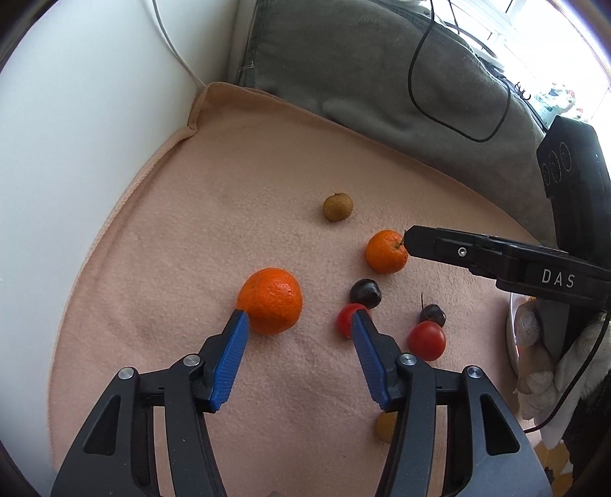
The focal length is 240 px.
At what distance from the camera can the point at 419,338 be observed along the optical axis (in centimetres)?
15.4

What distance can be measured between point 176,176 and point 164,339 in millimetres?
142

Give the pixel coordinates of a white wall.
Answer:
[76, 134]

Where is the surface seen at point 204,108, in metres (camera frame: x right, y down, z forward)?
(-0.111, -0.165, 0.214)

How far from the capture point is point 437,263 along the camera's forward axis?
21.9 cm

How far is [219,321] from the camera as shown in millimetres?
140

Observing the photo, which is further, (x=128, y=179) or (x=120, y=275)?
(x=128, y=179)

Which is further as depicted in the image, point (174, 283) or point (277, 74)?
point (277, 74)

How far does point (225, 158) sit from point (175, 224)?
0.09 meters

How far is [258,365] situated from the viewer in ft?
0.44

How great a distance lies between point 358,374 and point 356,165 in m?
0.22

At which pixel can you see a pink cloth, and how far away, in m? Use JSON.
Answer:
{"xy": [191, 237], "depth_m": 0.163}

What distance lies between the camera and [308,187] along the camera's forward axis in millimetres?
220

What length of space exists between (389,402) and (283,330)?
0.09 meters

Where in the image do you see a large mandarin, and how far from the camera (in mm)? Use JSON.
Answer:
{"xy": [270, 300], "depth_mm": 125}

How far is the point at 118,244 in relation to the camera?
0.14 metres

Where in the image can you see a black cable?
(409, 76)

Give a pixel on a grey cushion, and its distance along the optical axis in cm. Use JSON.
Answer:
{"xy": [363, 69], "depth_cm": 20.7}

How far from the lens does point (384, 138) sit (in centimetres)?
26.8

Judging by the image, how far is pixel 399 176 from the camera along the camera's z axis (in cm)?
27.0

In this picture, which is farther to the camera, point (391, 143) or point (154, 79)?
point (391, 143)

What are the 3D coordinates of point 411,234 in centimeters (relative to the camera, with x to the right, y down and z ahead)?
(6.7, -1.1, 13.1)
